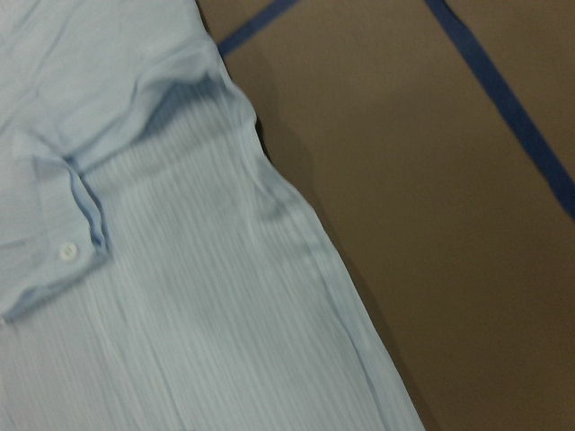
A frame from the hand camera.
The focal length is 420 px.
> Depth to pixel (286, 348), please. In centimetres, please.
22.7 centimetres
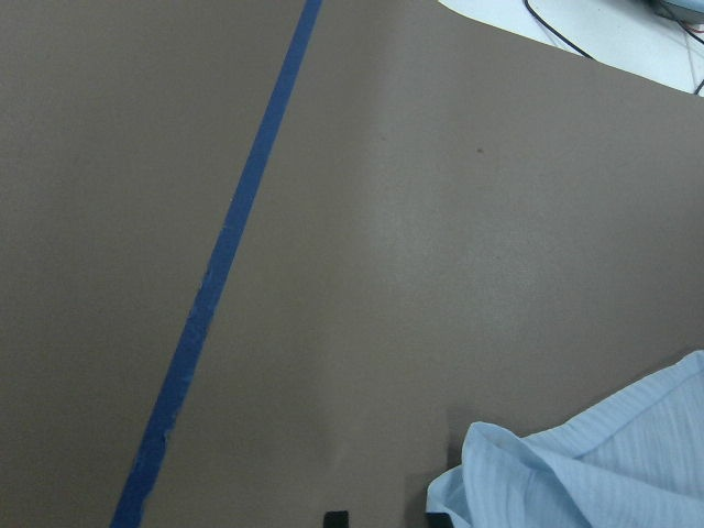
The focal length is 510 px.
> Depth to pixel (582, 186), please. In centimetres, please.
30.9 centimetres
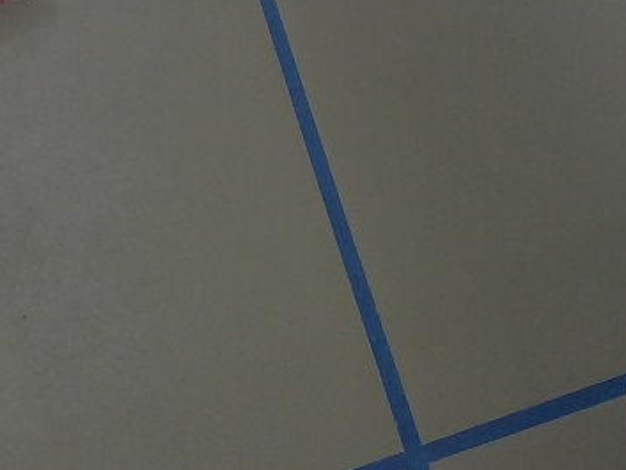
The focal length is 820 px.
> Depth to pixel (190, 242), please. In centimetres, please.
51.7 centimetres
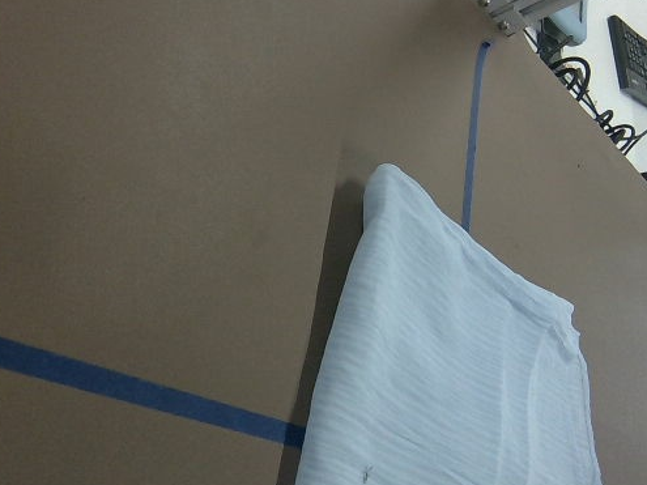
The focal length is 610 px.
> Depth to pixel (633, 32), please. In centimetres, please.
116.6 centimetres
